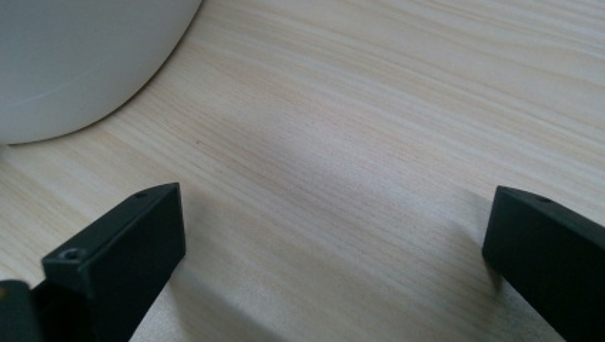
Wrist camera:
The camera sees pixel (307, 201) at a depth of 127 millimeters.
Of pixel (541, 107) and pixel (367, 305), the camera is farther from pixel (541, 107).
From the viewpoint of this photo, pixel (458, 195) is 122 millimeters away.
